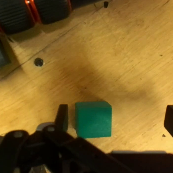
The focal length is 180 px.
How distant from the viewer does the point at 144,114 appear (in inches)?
8.29

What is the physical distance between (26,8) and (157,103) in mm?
167

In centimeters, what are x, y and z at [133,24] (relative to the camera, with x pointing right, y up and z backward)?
(4.9, 6.5, -19.3)

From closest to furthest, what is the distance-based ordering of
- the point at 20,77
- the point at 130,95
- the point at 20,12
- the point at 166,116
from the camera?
1. the point at 20,12
2. the point at 166,116
3. the point at 20,77
4. the point at 130,95

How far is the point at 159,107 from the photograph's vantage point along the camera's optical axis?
21.2 cm

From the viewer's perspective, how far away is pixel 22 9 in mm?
131

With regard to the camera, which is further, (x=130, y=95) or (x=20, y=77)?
(x=130, y=95)

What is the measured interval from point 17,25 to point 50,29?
0.048 m

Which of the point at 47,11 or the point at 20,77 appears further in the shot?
the point at 20,77

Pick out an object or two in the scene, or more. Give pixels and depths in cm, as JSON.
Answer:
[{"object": "green block", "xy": [94, 120], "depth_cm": 17.6}]

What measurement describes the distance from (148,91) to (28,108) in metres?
0.132

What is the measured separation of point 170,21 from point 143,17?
0.101ft

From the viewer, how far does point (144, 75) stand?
0.203m

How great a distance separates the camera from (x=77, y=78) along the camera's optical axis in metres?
0.193

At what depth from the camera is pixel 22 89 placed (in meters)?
0.186

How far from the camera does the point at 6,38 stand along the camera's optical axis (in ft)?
0.578

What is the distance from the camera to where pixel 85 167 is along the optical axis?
0.081 meters

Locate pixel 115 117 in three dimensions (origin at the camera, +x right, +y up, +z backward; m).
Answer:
(0.033, -0.035, -0.206)
